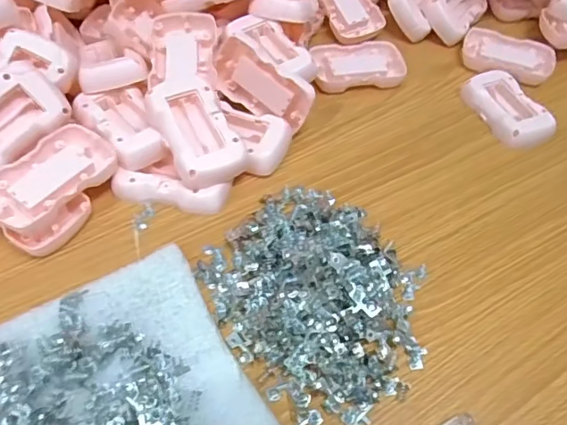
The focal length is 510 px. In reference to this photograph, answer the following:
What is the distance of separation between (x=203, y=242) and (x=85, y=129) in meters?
0.127

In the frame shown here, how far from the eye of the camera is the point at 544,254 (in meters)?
0.378

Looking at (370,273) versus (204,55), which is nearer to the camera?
(370,273)

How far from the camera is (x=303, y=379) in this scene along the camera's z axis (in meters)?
0.306

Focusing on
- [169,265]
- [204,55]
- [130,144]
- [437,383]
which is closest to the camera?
[437,383]

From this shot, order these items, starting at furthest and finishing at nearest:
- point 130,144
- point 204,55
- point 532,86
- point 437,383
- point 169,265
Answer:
point 532,86 → point 204,55 → point 130,144 → point 169,265 → point 437,383

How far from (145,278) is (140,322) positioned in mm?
33

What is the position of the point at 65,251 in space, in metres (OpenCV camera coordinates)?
(-0.151, 0.027, 0.363)

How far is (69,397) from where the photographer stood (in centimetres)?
28.8

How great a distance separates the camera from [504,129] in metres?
0.445

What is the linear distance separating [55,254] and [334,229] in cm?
19.4

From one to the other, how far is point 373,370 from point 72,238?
8.88 inches

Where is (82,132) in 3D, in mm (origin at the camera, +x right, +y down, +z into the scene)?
(-151, -60, 392)

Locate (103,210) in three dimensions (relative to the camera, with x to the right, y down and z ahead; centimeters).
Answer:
(-13.2, -0.2, 38.2)

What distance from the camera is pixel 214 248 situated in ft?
1.197

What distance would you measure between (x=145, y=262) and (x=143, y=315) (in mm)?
40

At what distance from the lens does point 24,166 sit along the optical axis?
1.220 feet

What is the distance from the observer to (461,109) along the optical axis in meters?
0.477

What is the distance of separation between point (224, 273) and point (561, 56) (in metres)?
0.438

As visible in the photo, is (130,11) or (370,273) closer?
(370,273)

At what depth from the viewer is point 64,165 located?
0.371 metres

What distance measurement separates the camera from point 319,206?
14.90 inches

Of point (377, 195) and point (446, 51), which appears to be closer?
point (377, 195)
